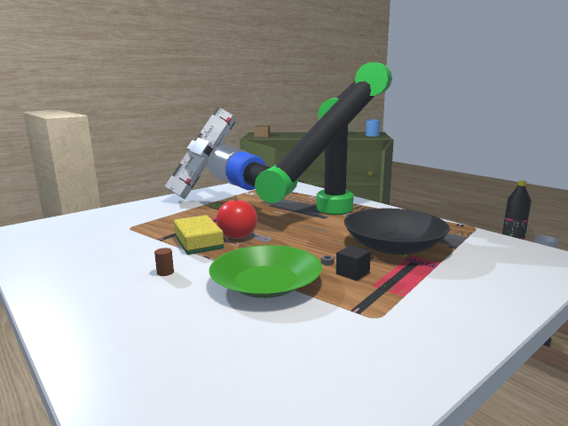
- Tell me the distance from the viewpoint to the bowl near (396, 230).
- 69.6 cm
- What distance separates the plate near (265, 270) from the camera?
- 56.7 cm
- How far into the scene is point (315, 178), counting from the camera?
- 264.9 cm
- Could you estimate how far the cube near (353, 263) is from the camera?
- 53.8 cm
